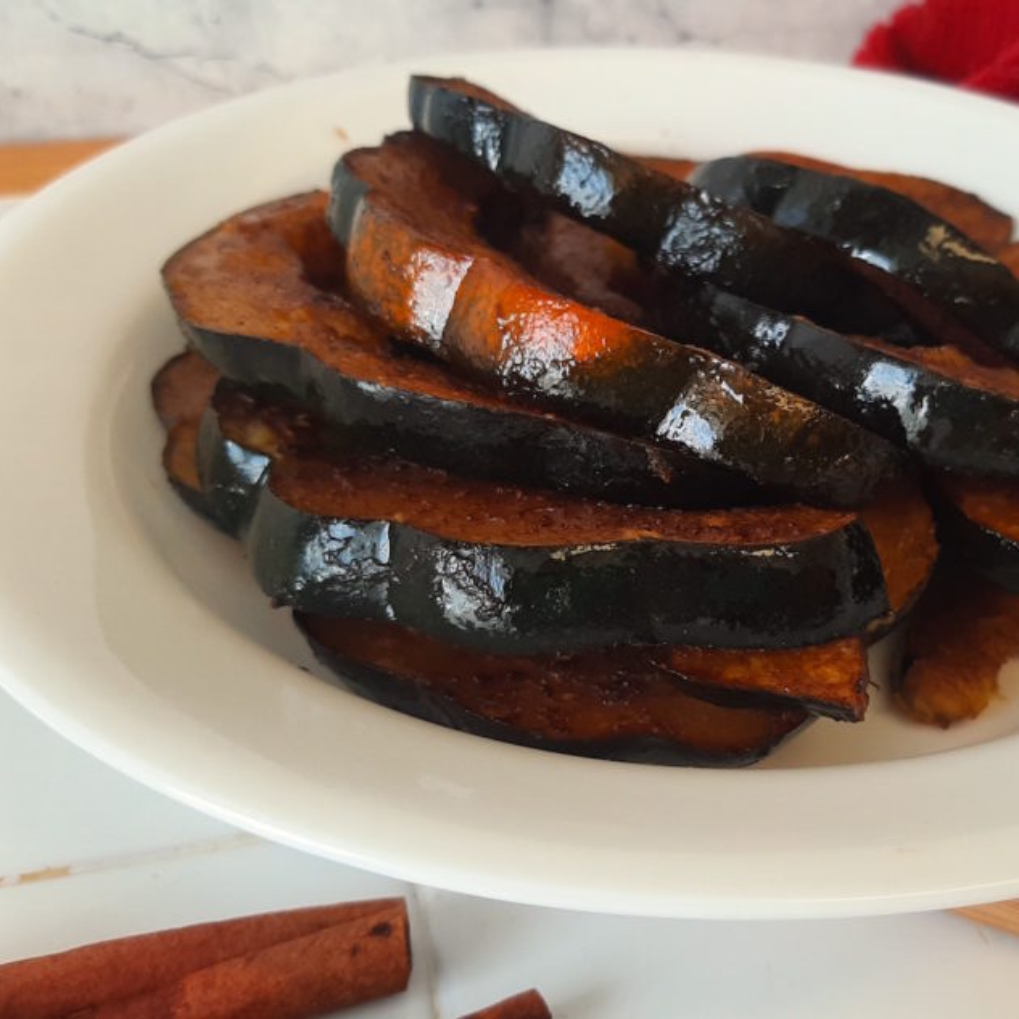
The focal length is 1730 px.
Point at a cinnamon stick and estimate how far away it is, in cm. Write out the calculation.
Pixel: (285, 977)
Endpoints: (68, 1018), (408, 948)
Size in the image = √((408 − 68)² + (1018 − 948)²) = 347 px
Actual size ≈ 5.8 cm
Depth = focal length × actual size ÷ size in the image = 1730 × 5.8 ÷ 347 = 28.9 cm
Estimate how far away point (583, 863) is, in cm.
25.8
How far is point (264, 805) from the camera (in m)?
0.260
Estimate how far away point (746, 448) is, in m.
0.300
